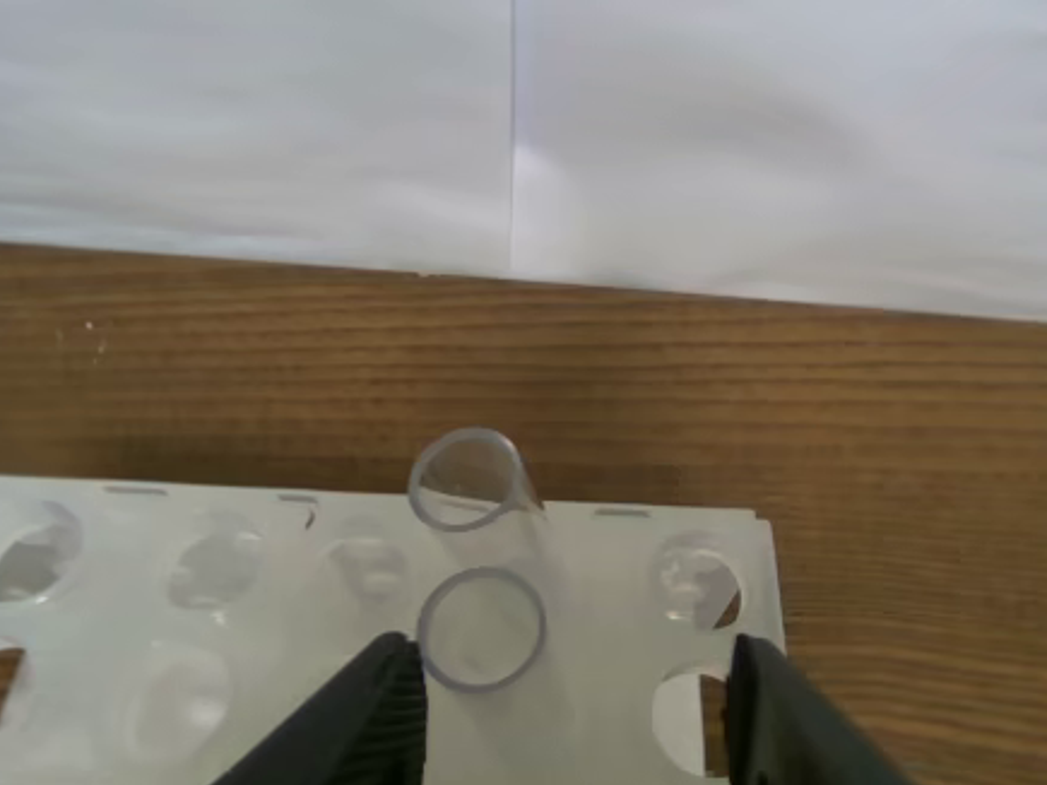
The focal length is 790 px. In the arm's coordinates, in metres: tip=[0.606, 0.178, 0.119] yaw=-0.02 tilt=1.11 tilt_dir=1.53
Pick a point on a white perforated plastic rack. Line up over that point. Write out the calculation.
White perforated plastic rack: pixel (186, 600)
Spot straight below the gripper: (561, 753)
Offset right in the picture ≈ -0.066 m
Offset up in the picture ≈ 0.022 m
Picture right, in the arm's axes = (cos(yaw), sin(yaw)) = (cos(-0.02), sin(-0.02)) = (1.000, -0.020)
Picture up, in the arm's axes = (-sin(yaw), cos(yaw)) = (0.020, 1.000)
Move = offset right * picture right + offset up * picture up = -0.066 * (1.000, -0.020) + 0.022 * (0.020, 1.000) = (-0.066, 0.023) m
New position = tip + move = (0.606, 0.178) + (-0.066, 0.023) = (0.540, 0.201) m
Length of the move = sqrt((-0.066)^2 + 0.023^2) = 0.070 m
Lined up before the move (within 0.02 m)? 0.070 >= 0.02, so no
